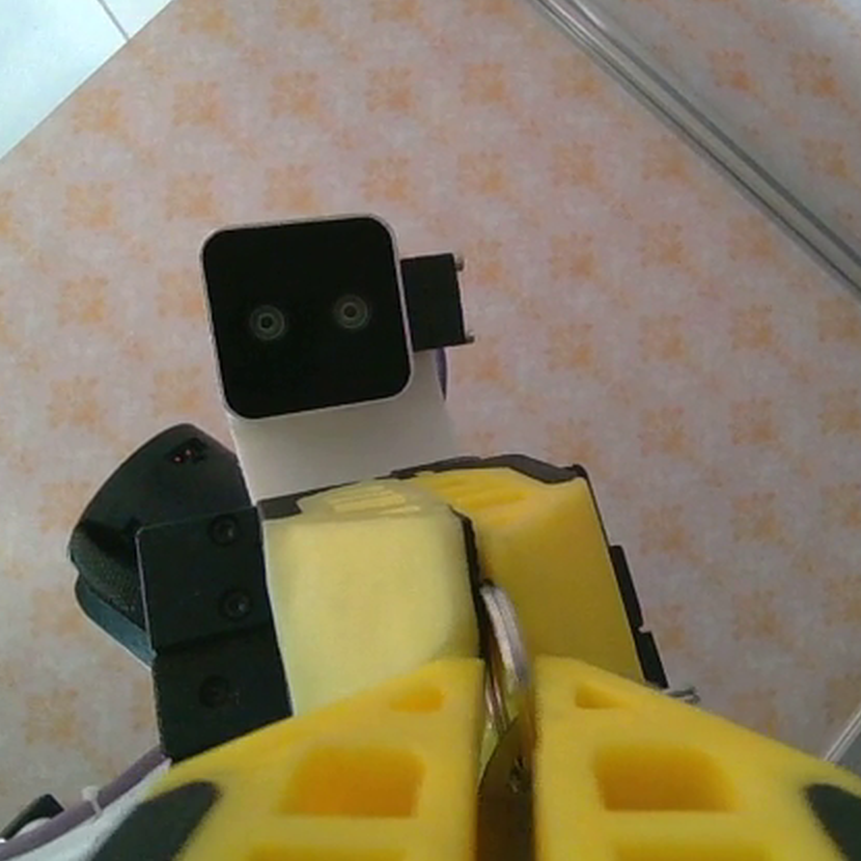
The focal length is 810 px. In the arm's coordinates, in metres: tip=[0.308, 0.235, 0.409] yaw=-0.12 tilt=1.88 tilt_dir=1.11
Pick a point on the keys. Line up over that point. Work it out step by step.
Keys: pixel (503, 669)
Going straight down, the gripper lands at: (513, 694)
Offset right in the picture ≈ 0.002 m
Offset up in the picture ≈ -0.003 m
Picture right, in the arm's axes = (cos(yaw), sin(yaw)) = (cos(-0.12), sin(-0.12)) = (0.993, -0.120)
Picture up, in the arm's axes = (-sin(yaw), cos(yaw)) = (0.120, 0.993)
Move = offset right * picture right + offset up * picture up = 0.002 * (0.993, -0.120) + (-0.003) * (0.120, 0.993) = (0.002, -0.003) m
Target = tip + move = (0.308, 0.235) + (0.002, -0.003) = (0.310, 0.232) m
Distance to move = sqrt(0.002^2 + (-0.003)^2) = 0.004 m
Lined up before the move (within 0.02 m)? 0.004 < 0.02, so yes
